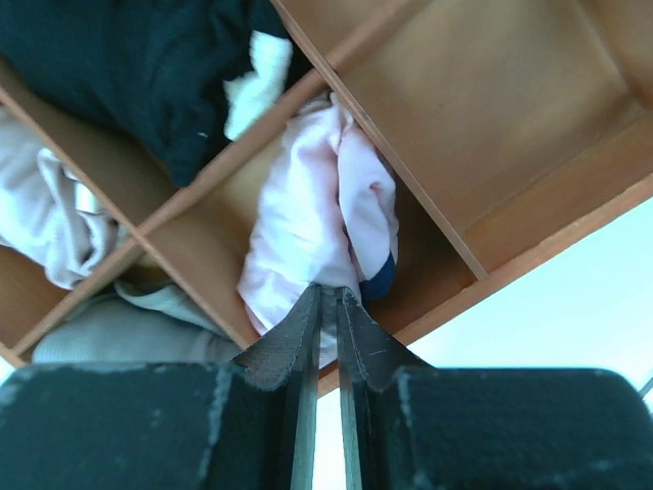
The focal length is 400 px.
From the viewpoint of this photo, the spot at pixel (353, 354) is 8.6 cm away.
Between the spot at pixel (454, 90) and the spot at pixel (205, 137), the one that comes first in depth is the spot at pixel (205, 137).
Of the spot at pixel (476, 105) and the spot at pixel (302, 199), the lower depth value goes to the spot at pixel (302, 199).
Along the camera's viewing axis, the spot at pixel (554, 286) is 17.9 cm out.
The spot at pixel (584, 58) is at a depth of 14.4 cm.
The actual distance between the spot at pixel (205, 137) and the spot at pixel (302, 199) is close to 3.5 cm.
